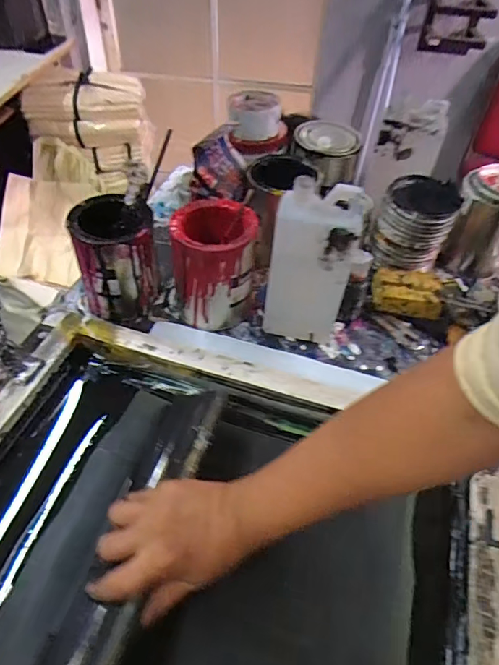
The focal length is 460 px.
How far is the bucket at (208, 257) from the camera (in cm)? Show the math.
Edge pixels: (213, 199), (213, 331)
Actual size ≈ 17.9 cm
Apparent size = 331 - 199 = 132 px
Depth = focal length × actual size / apparent size = 460 × 17.9 / 132 = 62.4 cm
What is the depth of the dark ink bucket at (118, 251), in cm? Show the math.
Edge pixels: (107, 194), (119, 324)
Actual size ≈ 18.2 cm
Apparent size = √((119 - 107)² + (324 - 194)²) = 131 px
Depth = focal length × actual size / apparent size = 460 × 18.2 / 131 = 63.9 cm
